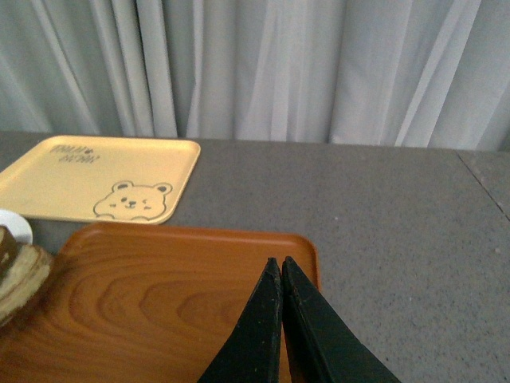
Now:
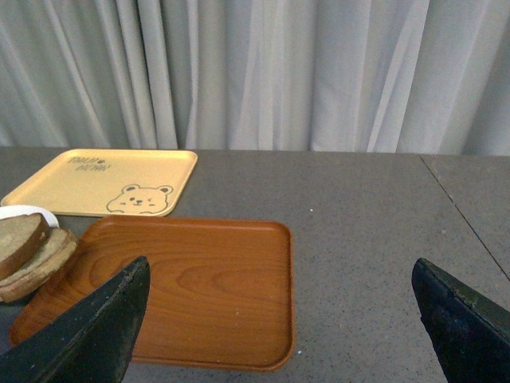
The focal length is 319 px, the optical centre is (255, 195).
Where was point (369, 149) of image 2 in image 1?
[397, 142]
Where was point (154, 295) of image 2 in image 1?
[150, 333]
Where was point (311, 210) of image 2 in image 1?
[336, 218]
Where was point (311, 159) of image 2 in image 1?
[332, 154]
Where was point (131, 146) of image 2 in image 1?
[124, 133]
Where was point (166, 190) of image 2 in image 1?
[164, 189]
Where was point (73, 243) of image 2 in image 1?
[46, 267]
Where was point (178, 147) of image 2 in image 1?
[178, 135]
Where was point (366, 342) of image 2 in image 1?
out of view
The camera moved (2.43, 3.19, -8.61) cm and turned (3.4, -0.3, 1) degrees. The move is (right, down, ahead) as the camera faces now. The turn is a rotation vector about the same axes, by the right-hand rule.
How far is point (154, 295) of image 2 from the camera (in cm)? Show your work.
Match in image 1: (150, 333)
Lens distortion: small
Corrected for the turn = (150, 333) rotated by (-3.4, 0.3, -1) degrees = (152, 358)
Shift in y = 358 - 295 = 63 px
Pixels from centre = 358 - 195 = 163 px
Depth = (focal length × move down - pixels from centre × move ahead) / shift = (319 × 3.19 - 163 × (-8.61)) / 63 = (1017.61 - (-1403.43)) / 63 = 2421.04 / 63 = 38.4 cm
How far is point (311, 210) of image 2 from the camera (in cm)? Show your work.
Match in image 1: (336, 218)
Lens distortion: small
Corrected for the turn = (336, 218) rotated by (-3.4, 0.3, -1) degrees = (339, 236)
Shift in x = 339 - 311 = 28 px
Pixels from centre = 339 - 255 = 84 px
Depth = (focal length × move right - pixels from centre × move ahead) / shift = (319 × 2.43 - 84 × (-8.61)) / 28 = (775.17 - (-723.24)) / 28 = 1498.41 / 28 = 53.5 cm
